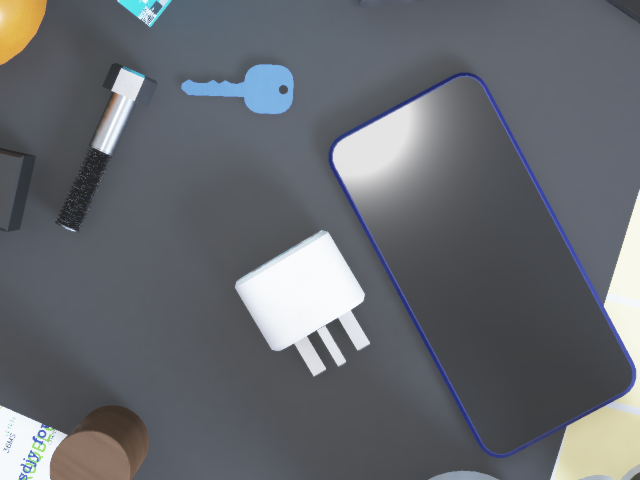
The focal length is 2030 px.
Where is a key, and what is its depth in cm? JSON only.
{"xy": [253, 89], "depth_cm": 87.9}
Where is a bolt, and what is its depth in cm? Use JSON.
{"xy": [106, 139], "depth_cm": 86.8}
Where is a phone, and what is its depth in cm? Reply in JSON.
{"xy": [482, 265], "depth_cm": 87.6}
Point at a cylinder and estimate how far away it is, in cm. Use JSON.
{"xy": [102, 447], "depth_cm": 80.1}
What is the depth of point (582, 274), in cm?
87.6
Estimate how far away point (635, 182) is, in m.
0.88
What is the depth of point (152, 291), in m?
0.89
